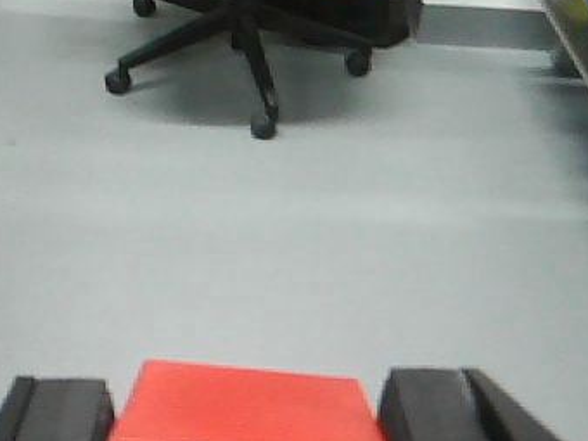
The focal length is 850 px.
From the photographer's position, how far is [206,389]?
11.2cm

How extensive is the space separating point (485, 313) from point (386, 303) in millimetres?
177

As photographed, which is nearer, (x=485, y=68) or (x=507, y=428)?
(x=507, y=428)

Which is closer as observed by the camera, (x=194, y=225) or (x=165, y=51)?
(x=194, y=225)

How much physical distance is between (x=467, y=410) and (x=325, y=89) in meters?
2.066

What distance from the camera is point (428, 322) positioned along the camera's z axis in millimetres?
1545

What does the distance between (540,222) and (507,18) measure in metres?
0.776

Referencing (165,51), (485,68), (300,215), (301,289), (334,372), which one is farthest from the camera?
(485,68)

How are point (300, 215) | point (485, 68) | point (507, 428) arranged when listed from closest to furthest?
point (507, 428), point (300, 215), point (485, 68)

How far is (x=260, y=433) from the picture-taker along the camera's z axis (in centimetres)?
10.1

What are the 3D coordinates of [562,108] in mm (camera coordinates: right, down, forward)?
(666, -281, 2173)

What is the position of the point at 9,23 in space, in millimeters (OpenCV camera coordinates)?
(-762, -530, 2237)

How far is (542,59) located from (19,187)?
143.5cm

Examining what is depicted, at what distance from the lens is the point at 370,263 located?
5.411 feet

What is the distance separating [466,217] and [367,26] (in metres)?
0.784

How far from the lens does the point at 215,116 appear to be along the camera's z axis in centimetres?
198.3

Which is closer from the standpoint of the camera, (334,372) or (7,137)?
(334,372)

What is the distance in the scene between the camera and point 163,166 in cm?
181.8

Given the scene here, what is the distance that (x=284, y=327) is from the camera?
1495 millimetres

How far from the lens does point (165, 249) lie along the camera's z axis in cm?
161.5

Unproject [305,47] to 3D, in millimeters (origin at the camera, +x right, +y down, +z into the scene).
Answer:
(30, -468, 2297)

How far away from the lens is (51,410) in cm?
10.0

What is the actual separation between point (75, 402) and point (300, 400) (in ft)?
0.097
